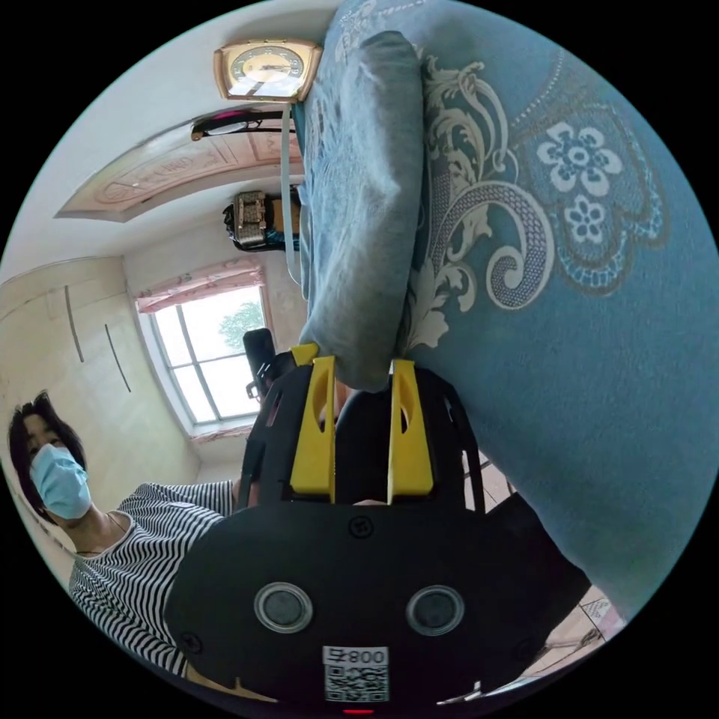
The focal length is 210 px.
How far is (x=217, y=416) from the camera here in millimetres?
3182

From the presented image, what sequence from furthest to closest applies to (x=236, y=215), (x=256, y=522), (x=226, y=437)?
1. (x=226, y=437)
2. (x=236, y=215)
3. (x=256, y=522)

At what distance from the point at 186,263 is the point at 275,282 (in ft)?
4.079

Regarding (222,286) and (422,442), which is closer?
(422,442)

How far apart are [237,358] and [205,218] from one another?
2.019 m

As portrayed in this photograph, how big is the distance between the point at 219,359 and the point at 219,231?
184.8cm

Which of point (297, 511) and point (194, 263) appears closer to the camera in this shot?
point (297, 511)

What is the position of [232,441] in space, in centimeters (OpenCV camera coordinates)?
(-233.6, 134.8, 317.7)

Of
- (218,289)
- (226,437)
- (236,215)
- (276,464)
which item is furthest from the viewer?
(226,437)

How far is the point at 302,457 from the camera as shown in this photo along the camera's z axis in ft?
0.221

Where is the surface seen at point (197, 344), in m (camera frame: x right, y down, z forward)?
(-2.513, -0.314, 2.588)

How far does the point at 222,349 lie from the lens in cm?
276.3

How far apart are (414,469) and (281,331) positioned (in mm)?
3030

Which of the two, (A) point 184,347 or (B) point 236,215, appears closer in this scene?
(B) point 236,215

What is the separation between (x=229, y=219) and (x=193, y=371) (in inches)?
96.06

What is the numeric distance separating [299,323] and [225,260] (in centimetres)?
129.4

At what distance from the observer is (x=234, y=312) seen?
2579 millimetres

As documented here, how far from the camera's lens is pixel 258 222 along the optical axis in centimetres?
151.0

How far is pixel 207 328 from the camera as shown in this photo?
254.9 cm

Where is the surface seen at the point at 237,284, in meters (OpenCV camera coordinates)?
(-1.599, -1.011, 2.259)

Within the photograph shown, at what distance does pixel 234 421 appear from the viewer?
10.571ft

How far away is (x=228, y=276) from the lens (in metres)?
2.179

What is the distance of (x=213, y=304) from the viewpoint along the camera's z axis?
2.419 m
